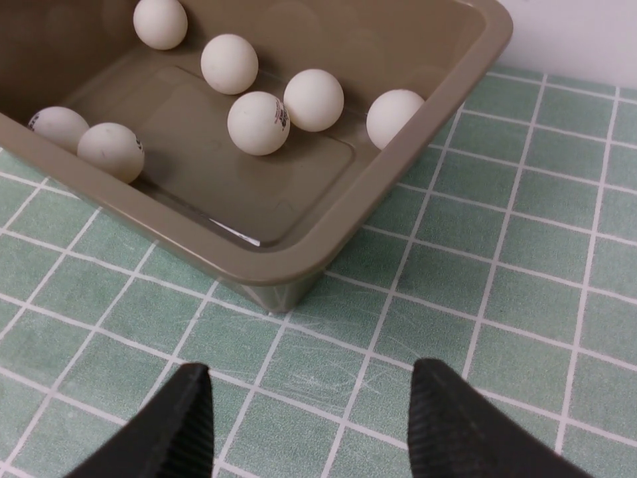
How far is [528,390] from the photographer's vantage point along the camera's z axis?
0.311m

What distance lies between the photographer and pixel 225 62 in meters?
0.428

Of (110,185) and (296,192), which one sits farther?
(296,192)

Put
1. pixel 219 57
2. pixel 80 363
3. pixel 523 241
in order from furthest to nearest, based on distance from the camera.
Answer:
pixel 219 57, pixel 523 241, pixel 80 363

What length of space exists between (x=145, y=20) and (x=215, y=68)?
2.99 inches

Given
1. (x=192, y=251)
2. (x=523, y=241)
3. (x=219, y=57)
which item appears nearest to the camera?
(x=192, y=251)

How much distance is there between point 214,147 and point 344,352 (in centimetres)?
18.3

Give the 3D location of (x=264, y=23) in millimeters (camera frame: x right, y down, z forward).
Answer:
(-41, -162, 455)

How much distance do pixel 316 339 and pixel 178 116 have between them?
0.214m

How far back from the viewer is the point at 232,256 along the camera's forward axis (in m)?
0.250

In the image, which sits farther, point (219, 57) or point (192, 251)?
point (219, 57)

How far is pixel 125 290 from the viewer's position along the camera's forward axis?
35.2 cm

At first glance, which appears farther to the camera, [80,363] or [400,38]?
[400,38]

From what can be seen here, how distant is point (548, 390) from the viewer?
0.311m

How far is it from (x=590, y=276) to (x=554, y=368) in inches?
2.64

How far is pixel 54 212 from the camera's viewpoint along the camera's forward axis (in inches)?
15.40

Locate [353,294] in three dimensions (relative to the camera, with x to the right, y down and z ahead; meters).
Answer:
(0.020, 0.032, 0.348)

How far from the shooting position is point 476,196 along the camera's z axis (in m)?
0.394

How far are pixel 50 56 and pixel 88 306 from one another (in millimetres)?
199

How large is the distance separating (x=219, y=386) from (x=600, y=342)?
20.3 centimetres

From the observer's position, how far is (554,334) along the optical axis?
1.085 feet

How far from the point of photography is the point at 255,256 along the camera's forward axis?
25.0cm

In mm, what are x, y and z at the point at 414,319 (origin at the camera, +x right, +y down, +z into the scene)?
(53, 45, 337)
